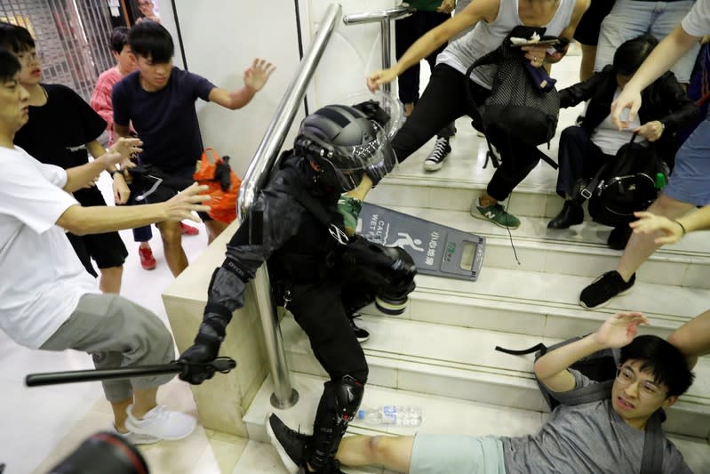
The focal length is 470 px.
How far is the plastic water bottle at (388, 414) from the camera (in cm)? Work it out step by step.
Edge pixels: (357, 413), (422, 417)
Actual size ~ 29.1 cm
Apparent size = sqrt((422 - 357)**2 + (417 - 413)**2) = 65 px
Distance = focal length * actual size / apparent size = 470 * 29.1 / 65 = 210.4 cm
